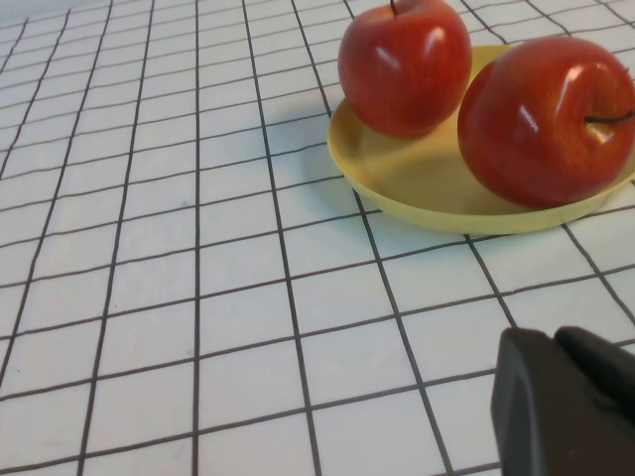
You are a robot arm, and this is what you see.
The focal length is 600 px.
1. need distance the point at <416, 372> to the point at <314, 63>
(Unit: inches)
11.9 in
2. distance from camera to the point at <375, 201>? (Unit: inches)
12.5 in
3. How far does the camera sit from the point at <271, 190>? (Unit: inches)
14.2 in
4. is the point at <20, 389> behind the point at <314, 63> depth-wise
No
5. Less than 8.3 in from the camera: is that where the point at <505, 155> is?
No
